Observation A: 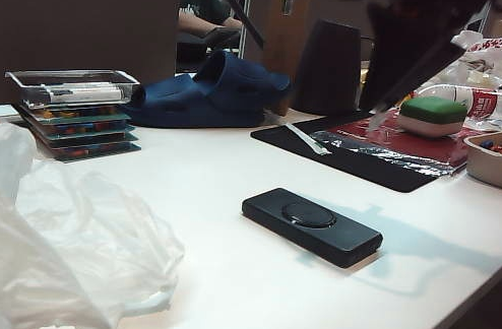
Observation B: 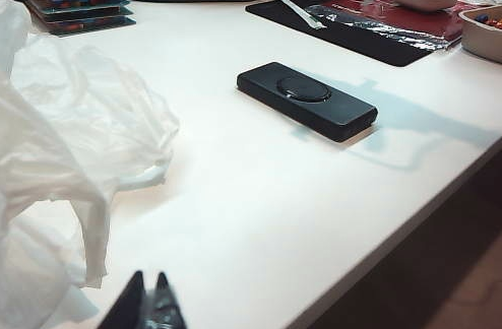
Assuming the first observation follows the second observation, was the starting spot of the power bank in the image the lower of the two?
No.
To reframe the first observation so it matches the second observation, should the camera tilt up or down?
Down.
